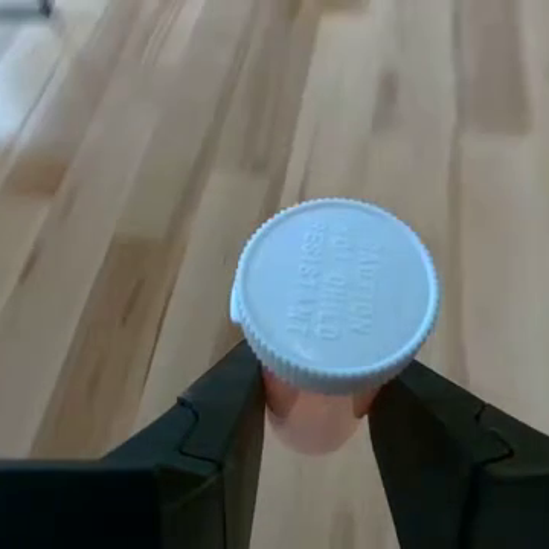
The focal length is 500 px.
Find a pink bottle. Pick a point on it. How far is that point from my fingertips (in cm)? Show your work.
Where the fingertips would meet: at (323, 364), depth ≈ 11.0 cm
Pink bottle: at (337, 290), depth ≈ 6.9 cm
Ahead = object depth - fingertip depth = 6.9 - 11.0 = -4.1 cm
Right of the fingertips ≈ -0.2 cm
Down from the fingertips ≈ -1.7 cm
Distance = sqrt(ahead^2 + right^2 + down^2) = sqrt((-4.1)^2 + (-0.2)^2 + (-1.7)^2) = 4.4 cm
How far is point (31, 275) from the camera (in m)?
0.262
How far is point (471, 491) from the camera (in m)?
0.060
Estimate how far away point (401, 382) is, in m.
0.083
